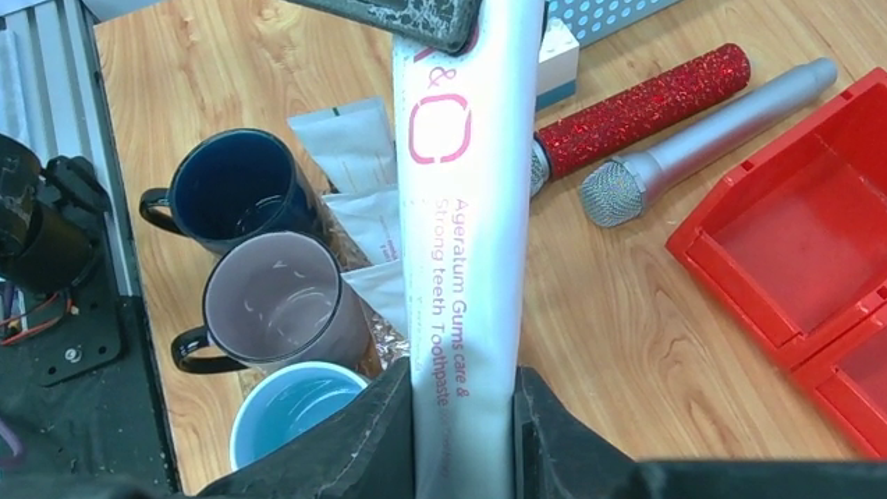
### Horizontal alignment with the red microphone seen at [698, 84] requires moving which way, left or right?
right

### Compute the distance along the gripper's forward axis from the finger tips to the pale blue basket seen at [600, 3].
410 millimetres

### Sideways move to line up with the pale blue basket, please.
94 millimetres right

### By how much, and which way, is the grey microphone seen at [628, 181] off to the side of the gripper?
105 millimetres right

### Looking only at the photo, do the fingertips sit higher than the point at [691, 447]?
yes

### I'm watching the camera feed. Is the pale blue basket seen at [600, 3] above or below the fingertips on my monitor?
above

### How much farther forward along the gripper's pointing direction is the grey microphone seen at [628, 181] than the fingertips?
260 millimetres

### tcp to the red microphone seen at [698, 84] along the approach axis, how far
348 millimetres

